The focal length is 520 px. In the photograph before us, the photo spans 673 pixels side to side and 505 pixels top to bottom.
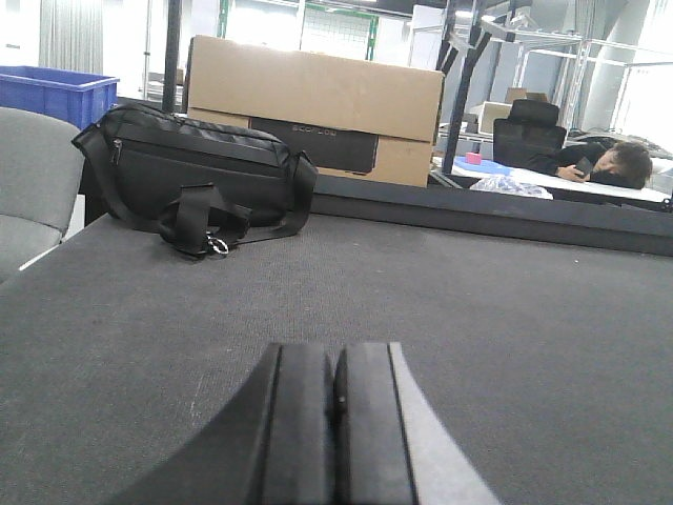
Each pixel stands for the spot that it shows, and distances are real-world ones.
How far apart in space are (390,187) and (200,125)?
0.347 m

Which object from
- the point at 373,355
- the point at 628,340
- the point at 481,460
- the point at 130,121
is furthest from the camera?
the point at 130,121

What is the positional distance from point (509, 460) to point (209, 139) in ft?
1.948

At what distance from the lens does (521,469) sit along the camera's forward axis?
34.7 cm

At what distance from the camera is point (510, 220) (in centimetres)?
96.5

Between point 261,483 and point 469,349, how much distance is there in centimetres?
47.4

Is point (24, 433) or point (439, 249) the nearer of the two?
point (24, 433)

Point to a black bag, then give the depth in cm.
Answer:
(195,174), 76.7 cm

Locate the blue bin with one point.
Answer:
(53, 94)

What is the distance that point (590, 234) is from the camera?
97.9 cm

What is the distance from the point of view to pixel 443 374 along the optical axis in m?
0.456

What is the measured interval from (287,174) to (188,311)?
0.356 m

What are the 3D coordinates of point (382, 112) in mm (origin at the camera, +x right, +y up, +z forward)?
(102, 207, 923)

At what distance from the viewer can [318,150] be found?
3.059 ft

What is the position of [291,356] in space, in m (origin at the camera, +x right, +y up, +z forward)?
(-0.006, -0.024, 0.098)

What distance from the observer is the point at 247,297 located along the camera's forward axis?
55.9 centimetres

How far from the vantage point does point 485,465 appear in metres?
0.348

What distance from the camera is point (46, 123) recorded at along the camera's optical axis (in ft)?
3.640

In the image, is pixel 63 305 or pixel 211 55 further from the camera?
pixel 211 55
